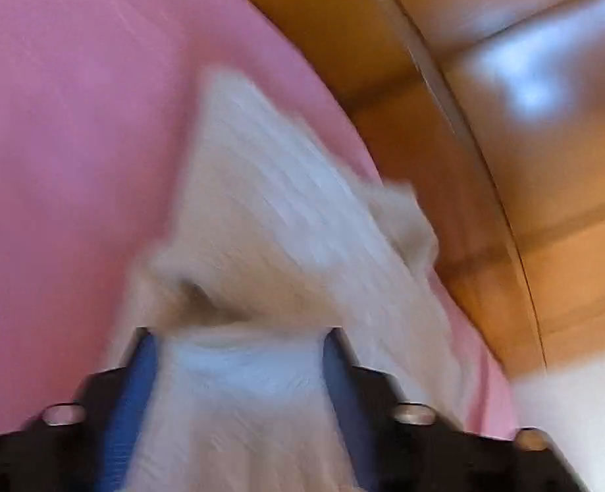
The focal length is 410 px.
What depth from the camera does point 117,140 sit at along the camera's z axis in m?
0.183

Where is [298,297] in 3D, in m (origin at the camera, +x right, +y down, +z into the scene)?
(-0.002, 0.029, 0.228)

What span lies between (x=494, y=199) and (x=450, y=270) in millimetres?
186

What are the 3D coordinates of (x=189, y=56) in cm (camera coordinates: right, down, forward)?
(-7.5, -13.2, 25.1)

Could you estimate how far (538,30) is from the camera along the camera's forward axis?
0.368m

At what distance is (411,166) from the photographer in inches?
21.43

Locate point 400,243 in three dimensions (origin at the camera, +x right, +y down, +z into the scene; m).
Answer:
(0.098, -0.002, 0.396)

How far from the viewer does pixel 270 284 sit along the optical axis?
212mm

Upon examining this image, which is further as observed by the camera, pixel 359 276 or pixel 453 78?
pixel 453 78

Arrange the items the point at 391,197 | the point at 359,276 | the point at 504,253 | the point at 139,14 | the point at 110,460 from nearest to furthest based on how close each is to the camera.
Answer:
the point at 110,460 < the point at 139,14 < the point at 359,276 < the point at 391,197 < the point at 504,253

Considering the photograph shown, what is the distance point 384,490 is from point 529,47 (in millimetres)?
497

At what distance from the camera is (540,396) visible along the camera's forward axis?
116.7 cm

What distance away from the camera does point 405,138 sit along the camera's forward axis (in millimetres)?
508

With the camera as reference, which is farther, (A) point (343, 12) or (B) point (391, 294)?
(A) point (343, 12)

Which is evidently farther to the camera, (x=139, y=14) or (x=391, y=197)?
(x=391, y=197)

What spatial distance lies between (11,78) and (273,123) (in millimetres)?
156

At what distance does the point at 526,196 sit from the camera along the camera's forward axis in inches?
22.51

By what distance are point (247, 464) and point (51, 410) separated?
0.119 metres

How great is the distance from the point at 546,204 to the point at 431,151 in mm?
245

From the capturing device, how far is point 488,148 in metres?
0.510

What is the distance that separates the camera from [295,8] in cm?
38.1

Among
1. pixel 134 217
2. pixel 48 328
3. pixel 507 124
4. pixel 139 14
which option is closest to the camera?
pixel 48 328

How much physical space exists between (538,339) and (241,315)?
3.429ft
